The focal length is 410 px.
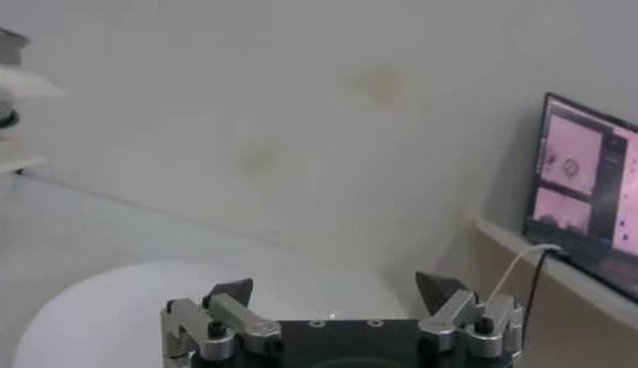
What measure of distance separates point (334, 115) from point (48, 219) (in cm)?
44.6

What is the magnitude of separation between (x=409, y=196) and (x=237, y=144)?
32.2 centimetres

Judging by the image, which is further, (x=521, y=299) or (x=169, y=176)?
(x=169, y=176)

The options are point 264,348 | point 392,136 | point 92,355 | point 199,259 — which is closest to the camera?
point 264,348

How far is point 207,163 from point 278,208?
0.471 ft

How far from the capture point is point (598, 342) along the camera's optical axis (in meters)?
0.474

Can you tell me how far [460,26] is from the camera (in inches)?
27.37

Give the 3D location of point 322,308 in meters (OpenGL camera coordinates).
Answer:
(0.005, -0.167, -0.549)

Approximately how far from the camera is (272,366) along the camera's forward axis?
0.140 metres

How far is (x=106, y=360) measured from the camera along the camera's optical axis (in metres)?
0.322

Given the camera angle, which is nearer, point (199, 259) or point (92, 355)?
point (92, 355)

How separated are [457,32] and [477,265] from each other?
0.434 m

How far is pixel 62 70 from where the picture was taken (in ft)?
2.018

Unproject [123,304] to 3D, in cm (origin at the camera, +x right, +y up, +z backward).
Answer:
(-19.0, -11.7, -39.3)

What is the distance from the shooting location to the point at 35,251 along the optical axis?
1.472 ft

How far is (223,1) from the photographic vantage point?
2.069 feet

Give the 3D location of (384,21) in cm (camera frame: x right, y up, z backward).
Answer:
(10.8, 26.8, -67.5)

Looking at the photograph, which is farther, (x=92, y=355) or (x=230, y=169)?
(x=230, y=169)

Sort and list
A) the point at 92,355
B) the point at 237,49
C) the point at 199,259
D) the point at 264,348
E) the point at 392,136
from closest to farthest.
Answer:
the point at 264,348 → the point at 92,355 → the point at 199,259 → the point at 237,49 → the point at 392,136

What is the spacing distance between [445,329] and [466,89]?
0.646 m

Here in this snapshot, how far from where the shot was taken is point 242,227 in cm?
71.0

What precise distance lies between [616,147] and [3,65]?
88.9 cm

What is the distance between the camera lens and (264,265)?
2.044 ft
